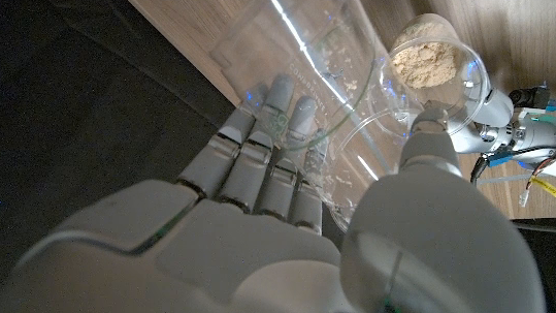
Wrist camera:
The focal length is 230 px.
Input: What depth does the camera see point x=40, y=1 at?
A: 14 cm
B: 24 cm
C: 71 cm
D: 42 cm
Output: D
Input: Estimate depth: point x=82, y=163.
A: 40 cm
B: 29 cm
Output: A
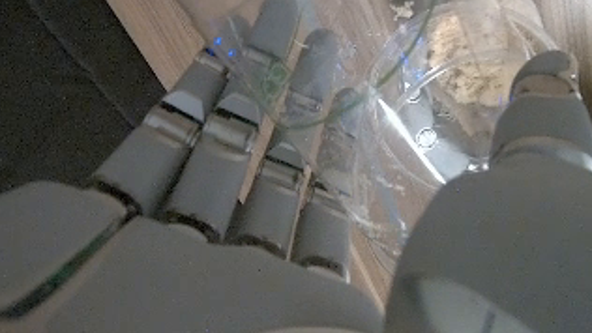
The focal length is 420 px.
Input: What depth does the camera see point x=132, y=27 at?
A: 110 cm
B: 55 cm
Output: B
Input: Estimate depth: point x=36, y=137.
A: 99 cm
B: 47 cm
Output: B
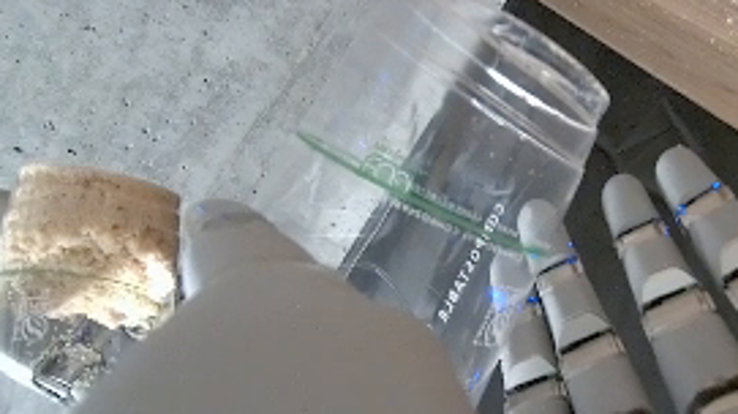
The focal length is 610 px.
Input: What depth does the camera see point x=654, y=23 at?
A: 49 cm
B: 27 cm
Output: A
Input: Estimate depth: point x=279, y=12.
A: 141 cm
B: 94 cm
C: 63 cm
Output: B
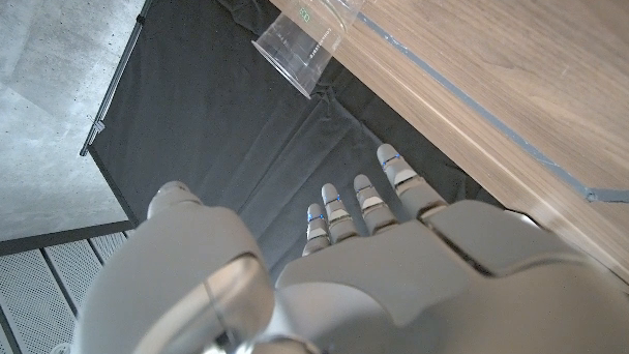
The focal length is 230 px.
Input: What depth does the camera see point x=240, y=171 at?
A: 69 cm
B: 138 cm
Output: A
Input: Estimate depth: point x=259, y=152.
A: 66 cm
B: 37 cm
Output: A
